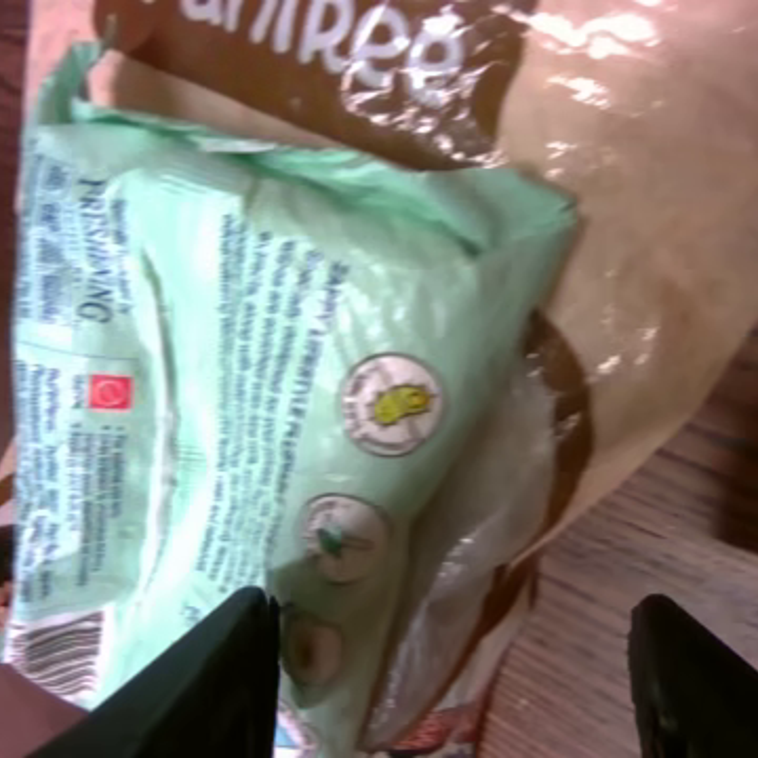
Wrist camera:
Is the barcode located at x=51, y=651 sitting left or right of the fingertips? Left
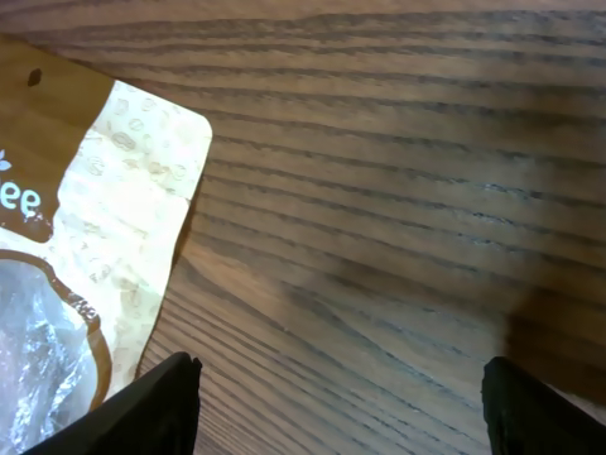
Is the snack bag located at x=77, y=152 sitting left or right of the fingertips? Left
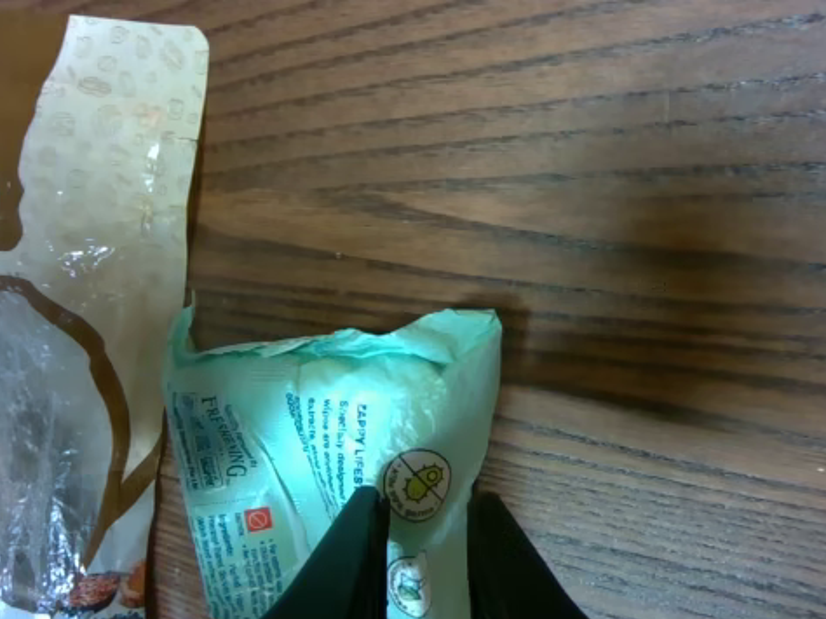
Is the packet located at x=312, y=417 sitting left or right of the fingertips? Left
